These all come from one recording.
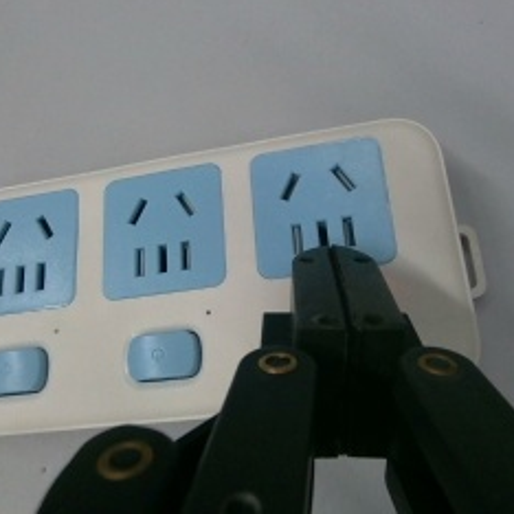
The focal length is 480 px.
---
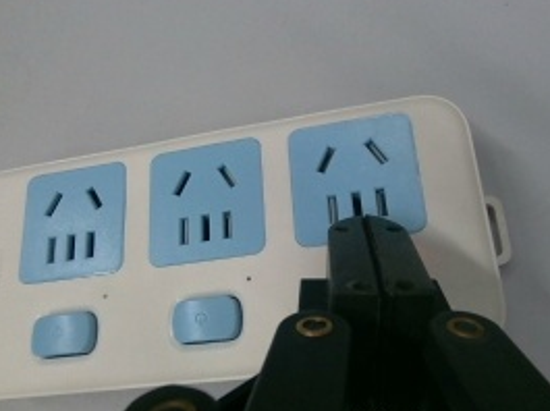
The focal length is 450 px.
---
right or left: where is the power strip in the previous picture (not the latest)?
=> Left.
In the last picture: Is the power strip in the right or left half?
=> Left.
